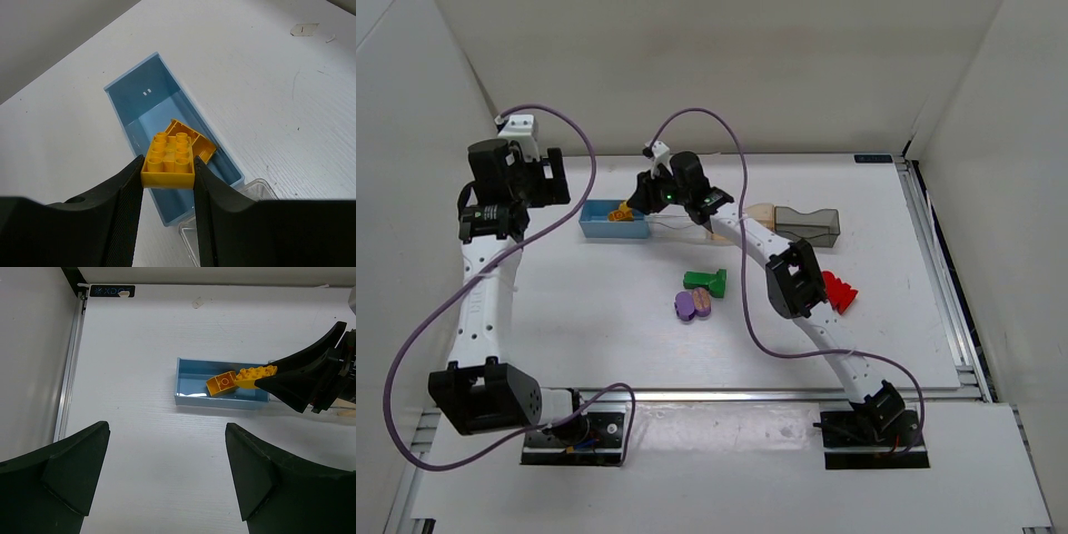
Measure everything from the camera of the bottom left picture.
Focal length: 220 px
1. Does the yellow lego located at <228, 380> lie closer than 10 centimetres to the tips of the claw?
nope
